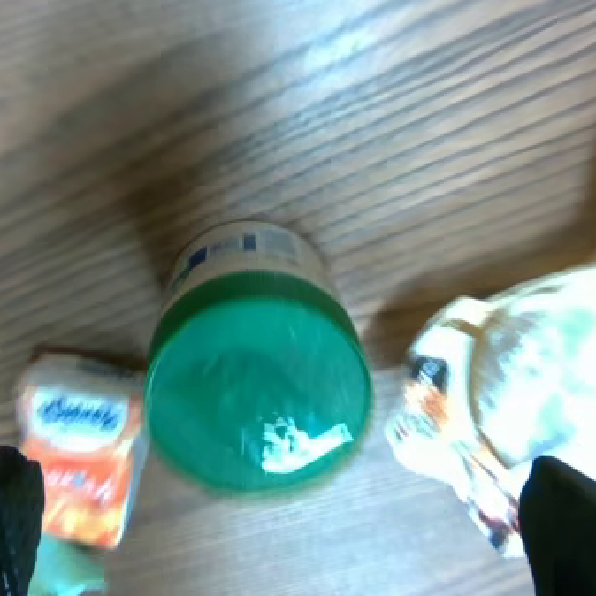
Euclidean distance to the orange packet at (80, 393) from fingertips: 15 centimetres.
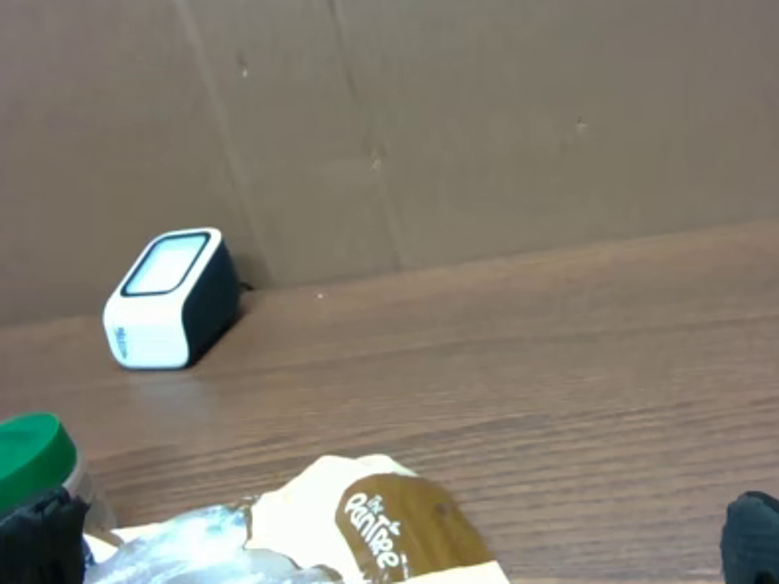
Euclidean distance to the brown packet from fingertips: 23 centimetres.
